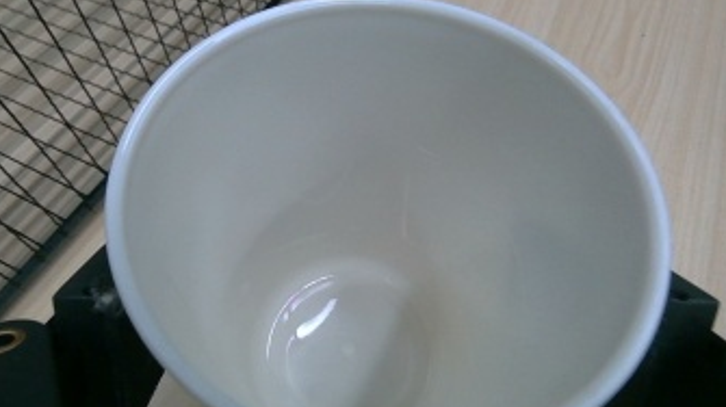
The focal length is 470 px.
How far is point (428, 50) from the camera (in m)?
0.071
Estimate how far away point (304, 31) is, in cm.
6.8
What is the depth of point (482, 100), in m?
0.073
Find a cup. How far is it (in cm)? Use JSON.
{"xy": [386, 224], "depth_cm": 11.1}
